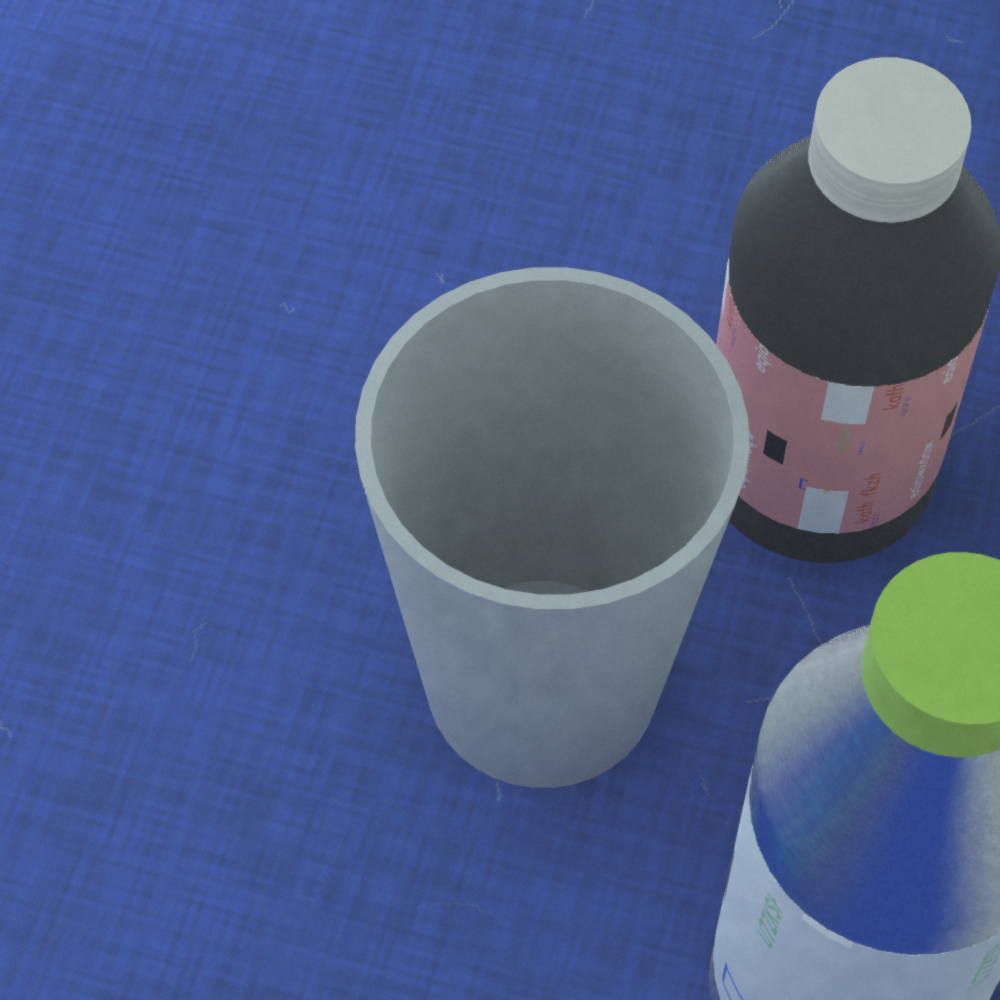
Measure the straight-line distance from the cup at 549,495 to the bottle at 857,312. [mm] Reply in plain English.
My estimate is 87 millimeters.
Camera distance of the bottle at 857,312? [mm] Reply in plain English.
About 540 millimeters.
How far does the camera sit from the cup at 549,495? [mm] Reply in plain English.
I'd estimate 590 millimeters.
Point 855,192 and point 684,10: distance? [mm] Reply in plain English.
Around 195 millimeters.
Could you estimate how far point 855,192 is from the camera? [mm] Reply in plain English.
Somewhere near 520 millimeters.
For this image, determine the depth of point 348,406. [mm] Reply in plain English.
Depth: 646 millimeters.
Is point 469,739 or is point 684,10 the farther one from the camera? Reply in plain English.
Point 684,10, by depth.
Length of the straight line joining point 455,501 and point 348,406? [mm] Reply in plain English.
About 75 millimeters.
